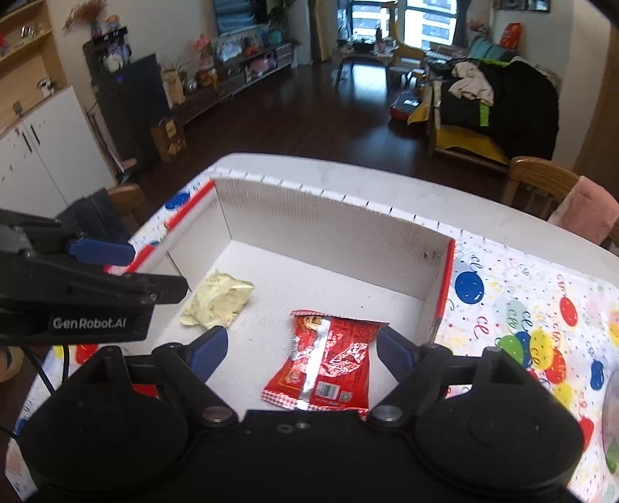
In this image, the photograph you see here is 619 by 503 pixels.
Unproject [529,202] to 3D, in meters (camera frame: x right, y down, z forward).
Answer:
(0.573, -0.157, 0.553)

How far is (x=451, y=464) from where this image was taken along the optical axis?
3.7 centimetres

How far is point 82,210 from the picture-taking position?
0.463 m

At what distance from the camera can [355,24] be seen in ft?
11.098

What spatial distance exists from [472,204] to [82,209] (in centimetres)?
74.7

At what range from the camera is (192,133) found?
2338 mm

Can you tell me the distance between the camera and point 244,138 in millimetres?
2156

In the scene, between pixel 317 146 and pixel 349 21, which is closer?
pixel 317 146

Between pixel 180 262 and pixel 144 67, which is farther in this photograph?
pixel 144 67

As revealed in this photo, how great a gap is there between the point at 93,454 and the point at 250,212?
32.8 centimetres

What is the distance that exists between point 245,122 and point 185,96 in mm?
629

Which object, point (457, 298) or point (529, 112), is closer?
point (457, 298)

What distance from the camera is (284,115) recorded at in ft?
7.873

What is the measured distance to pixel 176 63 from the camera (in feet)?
6.984

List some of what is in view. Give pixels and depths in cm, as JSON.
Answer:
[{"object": "red pack", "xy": [329, 360], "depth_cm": 25.7}]

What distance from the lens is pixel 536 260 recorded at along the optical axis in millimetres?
335

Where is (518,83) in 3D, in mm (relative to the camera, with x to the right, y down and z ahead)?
(1230, -1034, 1048)

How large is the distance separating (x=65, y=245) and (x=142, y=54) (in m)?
2.726
